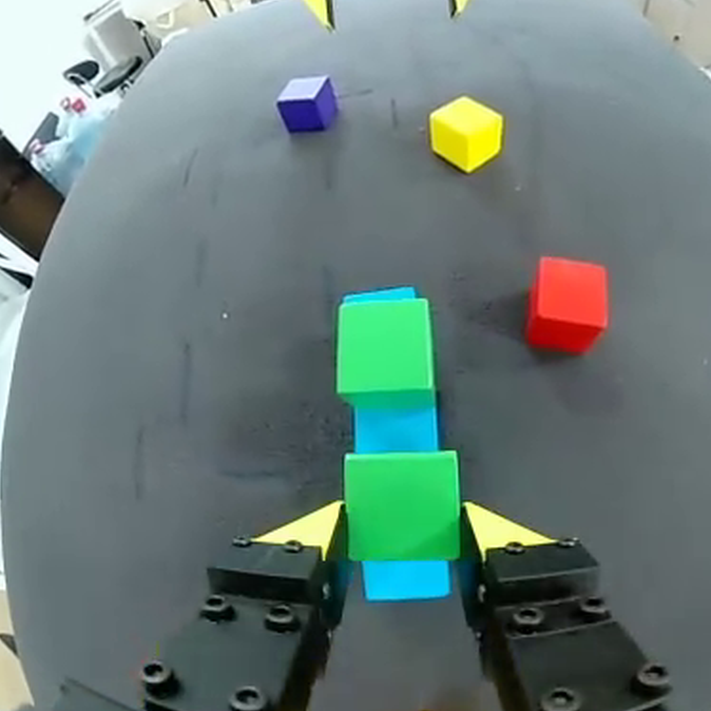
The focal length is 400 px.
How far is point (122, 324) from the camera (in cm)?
21.4
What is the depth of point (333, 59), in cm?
28.7
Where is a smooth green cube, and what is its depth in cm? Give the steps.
Location: (402, 500)
Edges: (343, 506), (461, 506)
Apparent size = 461 - 343 = 118 px
Actual size: about 3.2 cm
Depth = focal length * actual size / apparent size = 400 * 3.2 / 118 = 10.8 cm
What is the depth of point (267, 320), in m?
0.20
